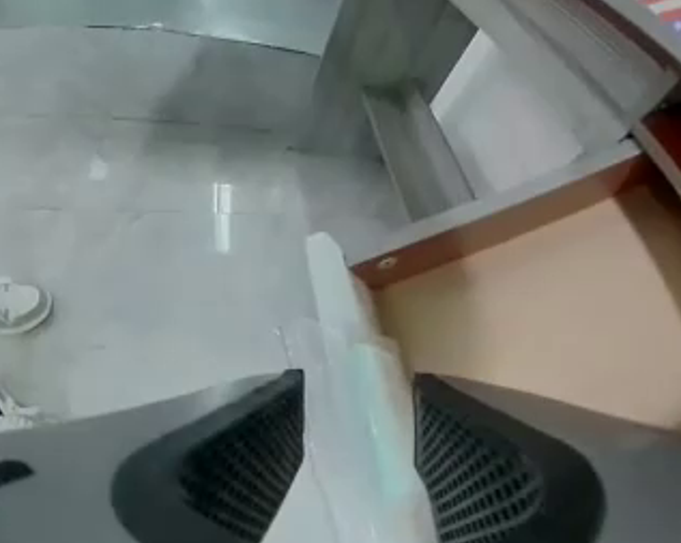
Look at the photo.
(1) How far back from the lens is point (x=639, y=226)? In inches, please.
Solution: 6.8 inches
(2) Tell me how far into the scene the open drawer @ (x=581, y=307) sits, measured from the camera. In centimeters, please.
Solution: 18.1 centimeters
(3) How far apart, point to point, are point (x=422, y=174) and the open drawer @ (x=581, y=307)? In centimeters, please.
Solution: 54.0 centimeters
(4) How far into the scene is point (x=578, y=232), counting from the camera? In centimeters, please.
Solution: 19.1 centimeters
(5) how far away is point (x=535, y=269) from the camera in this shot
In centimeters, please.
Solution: 19.8 centimeters
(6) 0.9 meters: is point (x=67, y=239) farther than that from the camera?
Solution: No
